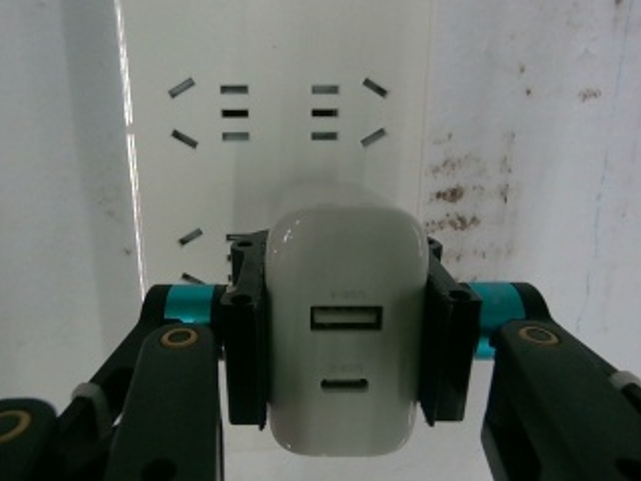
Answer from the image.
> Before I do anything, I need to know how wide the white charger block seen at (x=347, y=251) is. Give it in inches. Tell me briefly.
The real-world width of the white charger block seen at (x=347, y=251) is close to 1.1 in.
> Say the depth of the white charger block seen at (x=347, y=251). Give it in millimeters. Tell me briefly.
From the lens, the white charger block seen at (x=347, y=251) is about 80 mm away.
